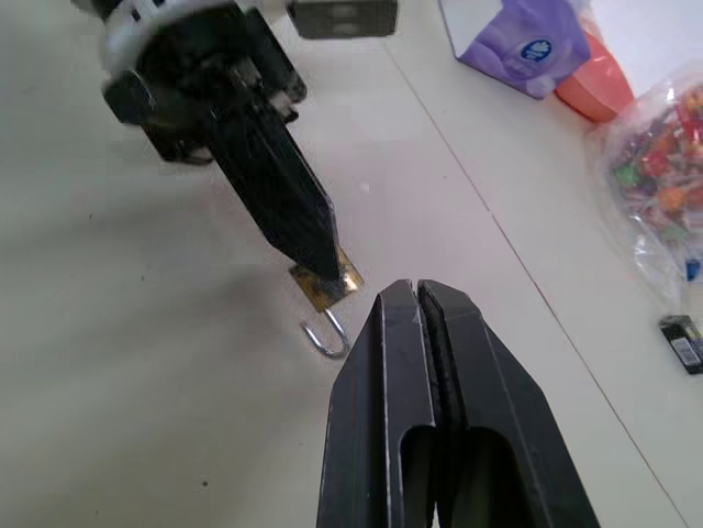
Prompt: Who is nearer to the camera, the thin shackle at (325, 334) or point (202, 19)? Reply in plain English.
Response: Between the thin shackle at (325, 334) and point (202, 19), the one closer to the camera is point (202, 19).

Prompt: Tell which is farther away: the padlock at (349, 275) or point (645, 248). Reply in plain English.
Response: Out of the padlock at (349, 275) and point (645, 248), the one further from the camera is point (645, 248).

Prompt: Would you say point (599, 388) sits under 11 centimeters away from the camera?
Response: nope

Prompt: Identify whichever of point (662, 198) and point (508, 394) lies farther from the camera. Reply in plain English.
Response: Measured from the camera, the farther of point (662, 198) and point (508, 394) is point (662, 198).

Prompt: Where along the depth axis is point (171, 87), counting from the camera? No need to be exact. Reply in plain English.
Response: Judging by eye, point (171, 87) is 14 centimeters from the camera.

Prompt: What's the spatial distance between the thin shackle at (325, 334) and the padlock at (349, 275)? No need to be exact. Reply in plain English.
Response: The distance separating the thin shackle at (325, 334) and the padlock at (349, 275) is roughly 3 centimeters.

